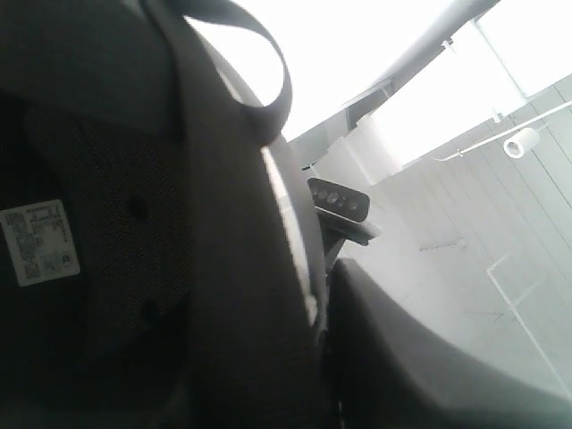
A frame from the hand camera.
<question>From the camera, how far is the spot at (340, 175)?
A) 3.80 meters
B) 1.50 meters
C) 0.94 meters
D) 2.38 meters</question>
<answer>A) 3.80 meters</answer>
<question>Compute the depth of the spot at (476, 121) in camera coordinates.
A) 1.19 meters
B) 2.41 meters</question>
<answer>B) 2.41 meters</answer>
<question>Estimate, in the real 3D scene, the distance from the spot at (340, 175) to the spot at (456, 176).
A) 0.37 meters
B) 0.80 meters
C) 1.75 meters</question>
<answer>C) 1.75 meters</answer>
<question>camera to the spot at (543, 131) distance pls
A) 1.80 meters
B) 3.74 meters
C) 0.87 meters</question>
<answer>B) 3.74 meters</answer>
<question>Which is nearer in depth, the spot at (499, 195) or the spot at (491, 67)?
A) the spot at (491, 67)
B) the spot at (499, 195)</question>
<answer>A) the spot at (491, 67)</answer>
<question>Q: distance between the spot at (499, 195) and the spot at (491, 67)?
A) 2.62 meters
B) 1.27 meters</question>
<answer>A) 2.62 meters</answer>
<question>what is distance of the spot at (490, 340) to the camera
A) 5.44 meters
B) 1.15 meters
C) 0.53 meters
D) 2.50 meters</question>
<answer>A) 5.44 meters</answer>
